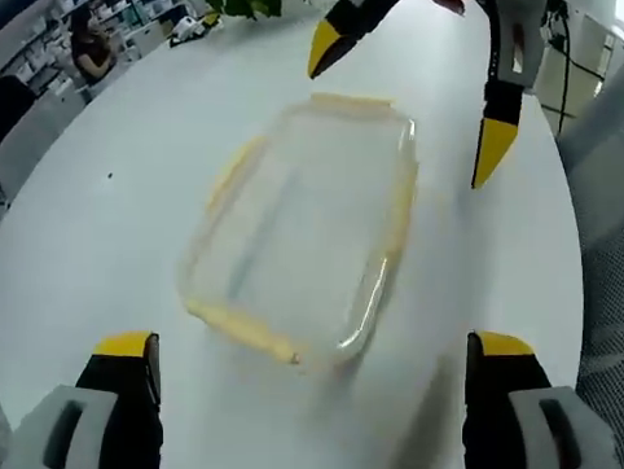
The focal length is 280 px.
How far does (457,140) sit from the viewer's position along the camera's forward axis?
24.3cm

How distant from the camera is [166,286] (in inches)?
8.92

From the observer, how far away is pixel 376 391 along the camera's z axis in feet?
0.51

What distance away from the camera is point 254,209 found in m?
0.25

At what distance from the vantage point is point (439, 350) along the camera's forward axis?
158 millimetres

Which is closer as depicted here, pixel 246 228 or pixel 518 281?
pixel 518 281

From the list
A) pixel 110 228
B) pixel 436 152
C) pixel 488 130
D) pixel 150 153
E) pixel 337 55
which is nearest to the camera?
pixel 488 130

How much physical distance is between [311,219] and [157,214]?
0.18 meters

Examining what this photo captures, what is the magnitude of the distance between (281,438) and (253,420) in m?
0.02

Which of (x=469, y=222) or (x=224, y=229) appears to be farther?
(x=224, y=229)

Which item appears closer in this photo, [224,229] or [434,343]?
[434,343]

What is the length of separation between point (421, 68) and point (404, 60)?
35 mm

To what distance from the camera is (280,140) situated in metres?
0.29

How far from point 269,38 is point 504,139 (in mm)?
580

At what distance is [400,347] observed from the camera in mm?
166

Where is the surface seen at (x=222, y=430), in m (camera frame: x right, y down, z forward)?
(-0.067, 0.145, 0.155)

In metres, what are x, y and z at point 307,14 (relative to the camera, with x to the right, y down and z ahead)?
(-0.020, -0.562, 0.543)

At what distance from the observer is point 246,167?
0.917 feet

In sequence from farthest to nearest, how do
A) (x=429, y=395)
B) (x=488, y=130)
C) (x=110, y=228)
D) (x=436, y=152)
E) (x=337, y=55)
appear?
(x=110, y=228) > (x=436, y=152) > (x=337, y=55) > (x=429, y=395) > (x=488, y=130)

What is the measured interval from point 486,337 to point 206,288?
204 millimetres

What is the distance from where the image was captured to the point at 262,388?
16.9 cm

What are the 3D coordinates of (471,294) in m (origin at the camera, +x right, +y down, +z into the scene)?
(0.113, 0.046, 0.170)

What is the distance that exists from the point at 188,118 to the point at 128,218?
7.35 inches
